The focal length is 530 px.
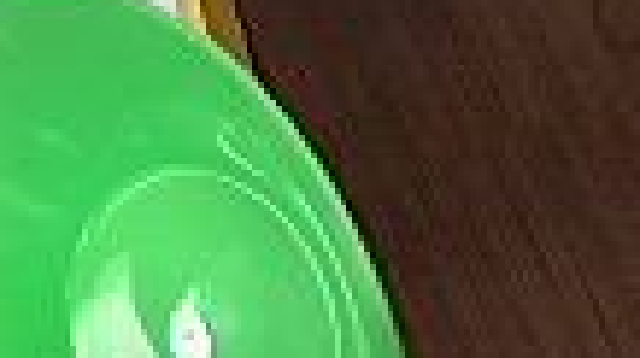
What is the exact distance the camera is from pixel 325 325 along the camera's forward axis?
15.4 cm

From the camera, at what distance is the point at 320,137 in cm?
106.3

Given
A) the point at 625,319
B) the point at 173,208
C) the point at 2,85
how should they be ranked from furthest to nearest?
the point at 625,319, the point at 173,208, the point at 2,85

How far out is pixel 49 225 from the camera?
18.6cm

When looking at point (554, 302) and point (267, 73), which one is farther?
point (267, 73)

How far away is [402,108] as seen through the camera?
1.041 meters

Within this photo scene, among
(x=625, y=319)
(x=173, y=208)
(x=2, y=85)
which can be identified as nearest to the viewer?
(x=2, y=85)

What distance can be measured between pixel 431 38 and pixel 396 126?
182 millimetres

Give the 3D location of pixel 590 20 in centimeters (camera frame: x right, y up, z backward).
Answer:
(48.5, 28.6, -100.0)

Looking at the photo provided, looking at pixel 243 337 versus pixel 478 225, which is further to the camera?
pixel 478 225

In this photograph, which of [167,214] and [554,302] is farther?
[554,302]

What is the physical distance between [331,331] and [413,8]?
997mm

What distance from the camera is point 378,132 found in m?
1.044

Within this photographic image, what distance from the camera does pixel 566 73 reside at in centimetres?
99.7

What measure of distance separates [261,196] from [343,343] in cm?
4.9

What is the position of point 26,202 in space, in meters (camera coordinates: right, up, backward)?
(-0.102, -0.008, -0.178)

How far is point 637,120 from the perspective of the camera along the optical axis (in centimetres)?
96.9

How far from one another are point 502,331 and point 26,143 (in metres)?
0.950

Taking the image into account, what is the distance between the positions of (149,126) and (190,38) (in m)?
0.050

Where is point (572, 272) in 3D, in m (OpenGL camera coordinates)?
(0.443, -0.167, -0.958)

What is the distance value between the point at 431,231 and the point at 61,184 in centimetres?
88.5

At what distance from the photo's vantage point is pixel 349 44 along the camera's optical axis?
1074 millimetres

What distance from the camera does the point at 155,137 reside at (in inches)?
6.32
